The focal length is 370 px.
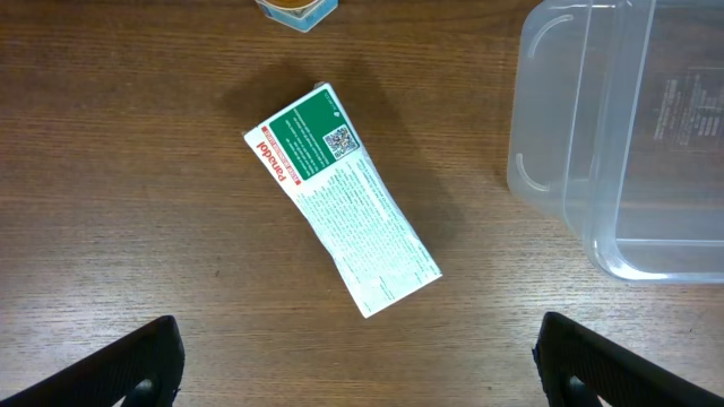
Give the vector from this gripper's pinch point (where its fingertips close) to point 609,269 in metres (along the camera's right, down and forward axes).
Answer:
(0.095, -0.009, 0.044)

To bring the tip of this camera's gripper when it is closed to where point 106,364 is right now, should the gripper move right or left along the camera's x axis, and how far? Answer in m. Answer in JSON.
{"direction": "left", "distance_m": 0.048}

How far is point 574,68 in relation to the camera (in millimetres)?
214

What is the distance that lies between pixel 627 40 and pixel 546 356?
21.0 cm

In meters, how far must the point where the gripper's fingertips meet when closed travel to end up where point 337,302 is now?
0.15

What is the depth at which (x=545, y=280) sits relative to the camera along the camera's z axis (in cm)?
24.3

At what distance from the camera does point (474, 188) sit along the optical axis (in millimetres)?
226

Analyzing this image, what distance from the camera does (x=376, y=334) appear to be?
0.800 ft

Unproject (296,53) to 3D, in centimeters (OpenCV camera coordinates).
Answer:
(-3.7, -8.4, 20.3)

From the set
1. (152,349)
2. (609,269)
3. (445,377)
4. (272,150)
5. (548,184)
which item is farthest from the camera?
(445,377)

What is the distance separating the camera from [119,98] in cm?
20.3

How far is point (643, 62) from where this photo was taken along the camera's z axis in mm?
213

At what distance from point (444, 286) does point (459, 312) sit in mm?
22

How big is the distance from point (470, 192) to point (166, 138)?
18.1 centimetres

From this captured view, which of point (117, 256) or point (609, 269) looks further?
point (117, 256)

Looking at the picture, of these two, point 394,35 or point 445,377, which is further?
point 445,377

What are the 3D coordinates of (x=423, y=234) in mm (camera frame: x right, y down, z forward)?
(38, 19, 231)

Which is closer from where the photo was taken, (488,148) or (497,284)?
(488,148)

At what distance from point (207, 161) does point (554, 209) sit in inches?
8.47

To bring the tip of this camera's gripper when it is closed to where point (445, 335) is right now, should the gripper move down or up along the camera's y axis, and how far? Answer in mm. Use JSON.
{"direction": "down", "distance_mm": 54}

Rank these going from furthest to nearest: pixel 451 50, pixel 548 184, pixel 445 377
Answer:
pixel 445 377, pixel 548 184, pixel 451 50

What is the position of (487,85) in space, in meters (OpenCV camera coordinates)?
(0.072, -0.070, 0.213)

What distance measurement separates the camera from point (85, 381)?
63mm

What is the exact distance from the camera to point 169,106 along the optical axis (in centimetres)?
20.5

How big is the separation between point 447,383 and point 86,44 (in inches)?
11.93

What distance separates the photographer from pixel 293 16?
17.6cm

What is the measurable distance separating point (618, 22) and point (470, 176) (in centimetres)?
12.1
